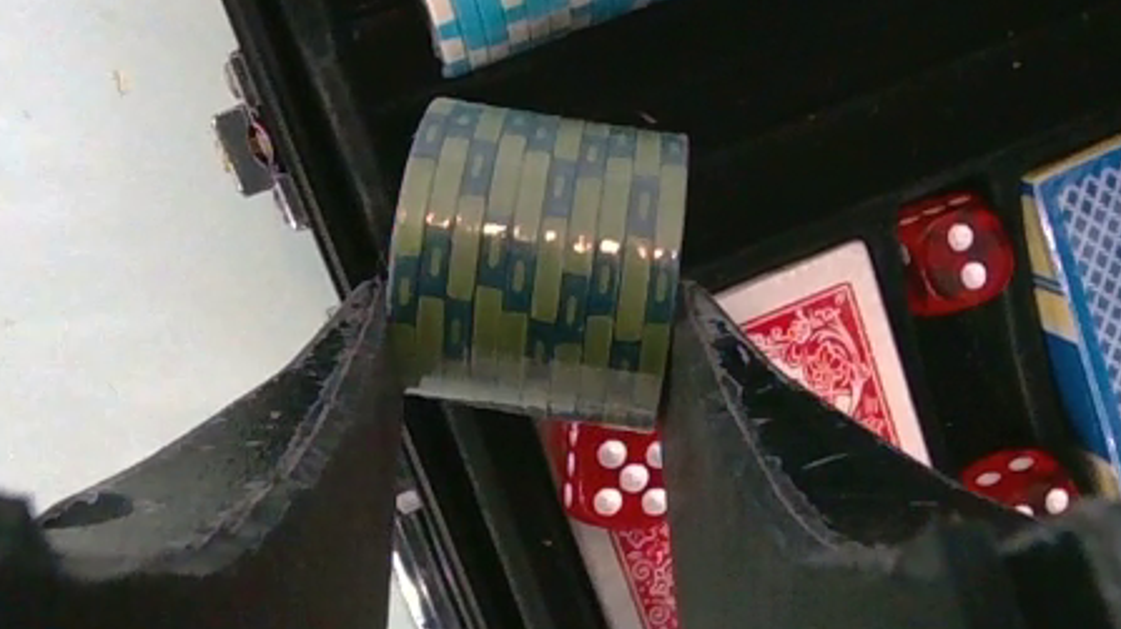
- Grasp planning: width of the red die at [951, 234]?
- 1.8 centimetres
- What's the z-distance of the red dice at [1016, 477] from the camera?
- 20.2 centimetres
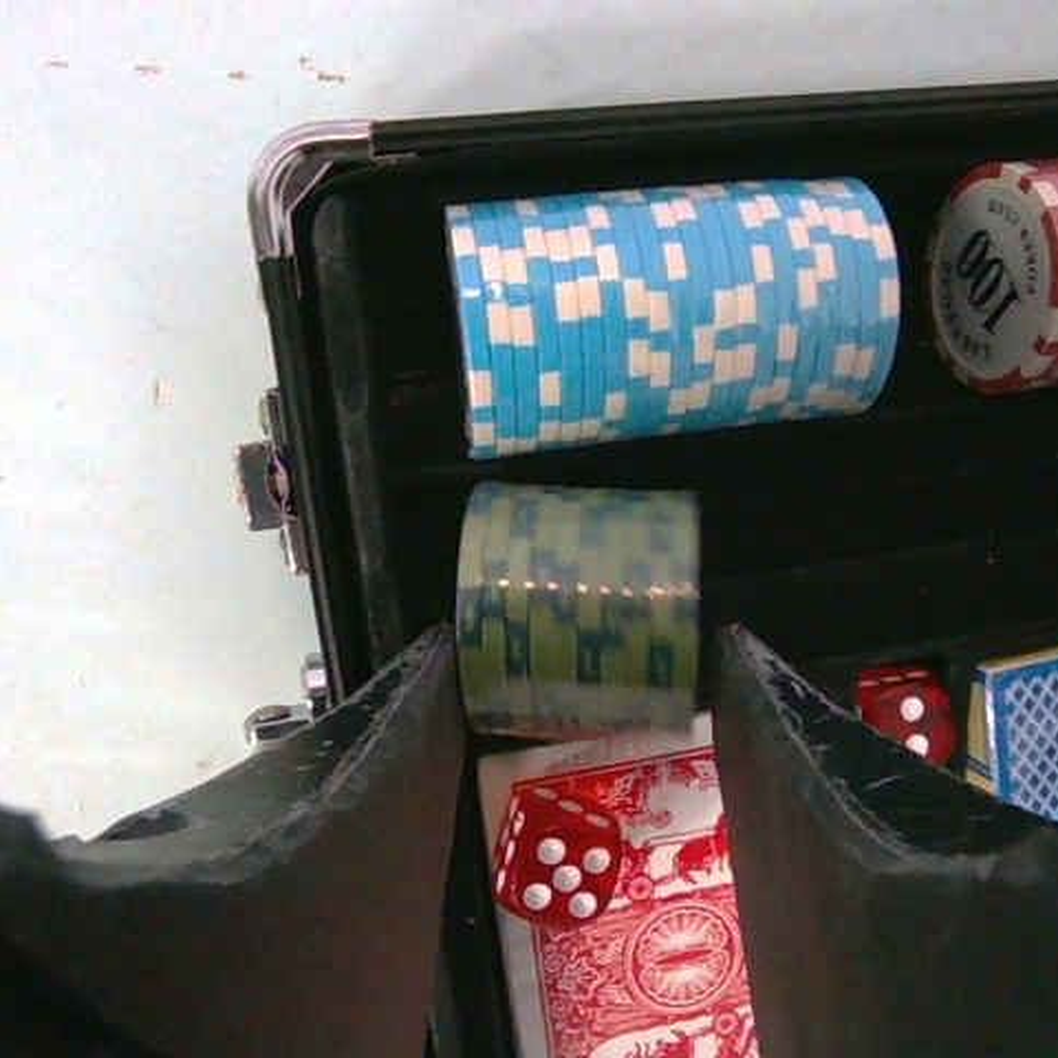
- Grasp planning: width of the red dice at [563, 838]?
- 2.0 centimetres
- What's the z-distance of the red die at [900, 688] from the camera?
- 17.8 centimetres
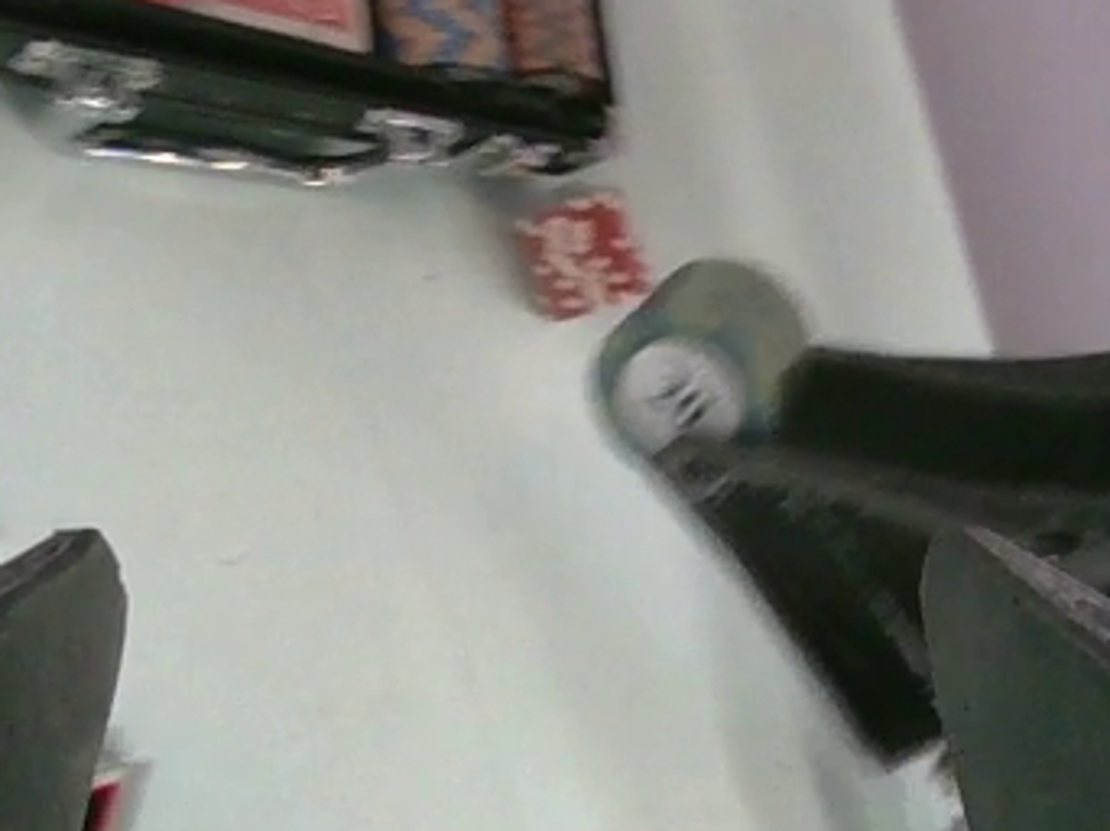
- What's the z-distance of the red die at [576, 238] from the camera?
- 46.7 centimetres
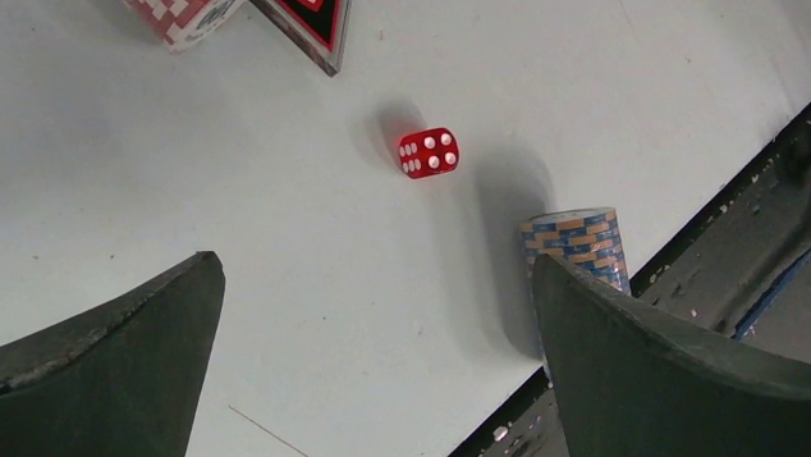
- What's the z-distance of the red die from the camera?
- 21.2 centimetres
